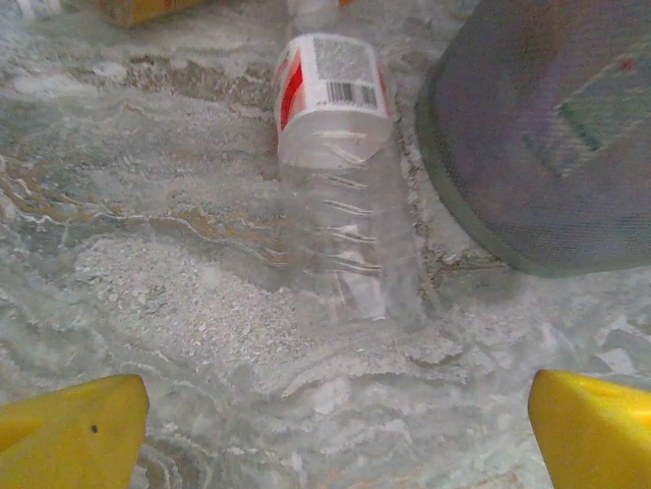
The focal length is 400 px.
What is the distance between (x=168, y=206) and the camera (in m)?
0.219

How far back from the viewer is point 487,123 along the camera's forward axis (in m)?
0.235

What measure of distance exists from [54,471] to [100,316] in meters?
0.144

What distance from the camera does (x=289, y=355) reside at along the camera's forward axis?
0.717 feet

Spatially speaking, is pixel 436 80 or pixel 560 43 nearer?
pixel 560 43

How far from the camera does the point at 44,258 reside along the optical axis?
0.191 meters

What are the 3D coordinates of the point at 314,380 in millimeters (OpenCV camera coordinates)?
(-9, 74, 219)

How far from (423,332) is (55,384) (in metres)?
0.197

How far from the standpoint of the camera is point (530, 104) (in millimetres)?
208

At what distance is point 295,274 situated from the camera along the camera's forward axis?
23.3cm

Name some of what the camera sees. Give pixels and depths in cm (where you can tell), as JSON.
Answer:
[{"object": "bin", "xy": [548, 132], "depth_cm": 20.4}, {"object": "clear bottle", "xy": [340, 173]}]

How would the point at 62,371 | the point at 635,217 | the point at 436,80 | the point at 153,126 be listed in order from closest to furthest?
the point at 62,371, the point at 635,217, the point at 153,126, the point at 436,80

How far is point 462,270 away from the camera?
27.6 centimetres

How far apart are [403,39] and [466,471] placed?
0.316 metres

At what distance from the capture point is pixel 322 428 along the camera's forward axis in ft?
0.699

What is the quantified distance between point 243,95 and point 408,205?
13.1cm

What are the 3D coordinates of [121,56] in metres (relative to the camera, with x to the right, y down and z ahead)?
(-0.125, -0.112, 0.236)

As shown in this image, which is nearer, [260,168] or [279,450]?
[279,450]
